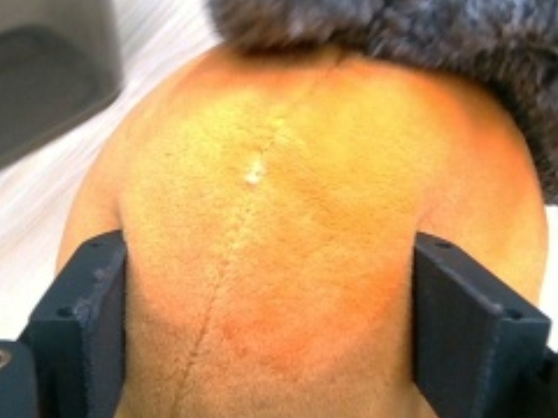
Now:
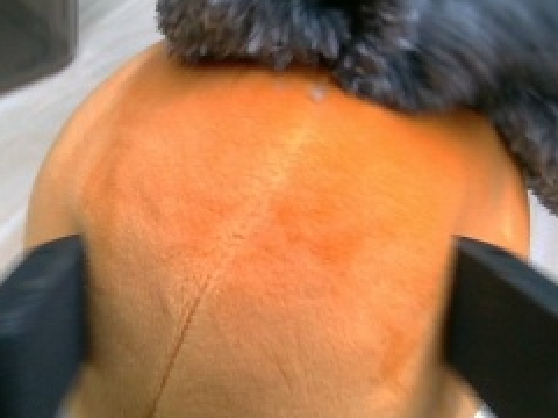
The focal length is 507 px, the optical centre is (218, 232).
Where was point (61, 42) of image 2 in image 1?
[108, 77]
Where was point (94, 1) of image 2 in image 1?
[134, 31]
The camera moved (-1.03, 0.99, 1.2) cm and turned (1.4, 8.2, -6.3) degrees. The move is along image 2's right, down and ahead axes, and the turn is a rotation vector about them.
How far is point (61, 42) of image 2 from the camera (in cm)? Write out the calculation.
Match in image 1: (108, 77)
Lens distortion: small
Corrected for the turn = (108, 77) rotated by (-1.4, -8.2, 6.3) degrees = (48, 69)
Shift in y = 69 - 42 = 27 px
Pixels from centre = 69 - 232 = -163 px
Depth = (focal length * move down - pixels from centre * move ahead) / shift = (507 * 0.99 - (-163) * 1.2) / 27 = (501.93 - (-195.6)) / 27 = 697.53 / 27 = 25.8 cm
